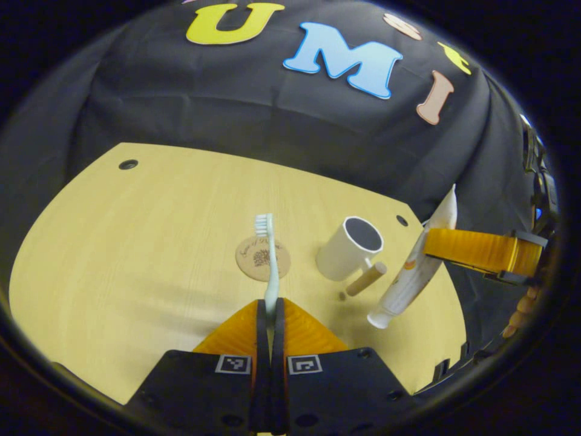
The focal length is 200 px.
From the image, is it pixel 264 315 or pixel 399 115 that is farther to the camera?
pixel 399 115

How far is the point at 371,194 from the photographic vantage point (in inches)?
28.18

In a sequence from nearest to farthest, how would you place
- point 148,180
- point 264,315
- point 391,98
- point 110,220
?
point 264,315
point 110,220
point 148,180
point 391,98

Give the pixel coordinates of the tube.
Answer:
(410,272)

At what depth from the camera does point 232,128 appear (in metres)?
0.648

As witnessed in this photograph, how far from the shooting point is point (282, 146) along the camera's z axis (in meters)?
0.716

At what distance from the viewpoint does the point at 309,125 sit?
65.8 cm

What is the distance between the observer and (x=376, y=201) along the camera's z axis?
675 millimetres

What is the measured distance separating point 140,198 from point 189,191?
11.8 centimetres

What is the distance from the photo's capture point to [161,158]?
0.467m

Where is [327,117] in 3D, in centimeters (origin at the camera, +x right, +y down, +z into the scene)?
(15.0, -43.2, 63.5)

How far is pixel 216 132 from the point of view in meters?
0.651

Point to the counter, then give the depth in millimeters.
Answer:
(125, 242), 235 millimeters

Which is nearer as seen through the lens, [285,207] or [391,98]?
[285,207]

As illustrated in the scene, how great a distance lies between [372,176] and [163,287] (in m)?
0.862

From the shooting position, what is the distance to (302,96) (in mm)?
579

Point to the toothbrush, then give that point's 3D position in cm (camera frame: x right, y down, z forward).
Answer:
(273, 284), at (-1.3, 6.2, 14.8)

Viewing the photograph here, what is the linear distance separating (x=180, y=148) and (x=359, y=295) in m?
0.706

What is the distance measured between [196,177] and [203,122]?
0.359 metres

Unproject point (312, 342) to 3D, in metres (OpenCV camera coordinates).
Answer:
(0.014, 0.075, 0.083)
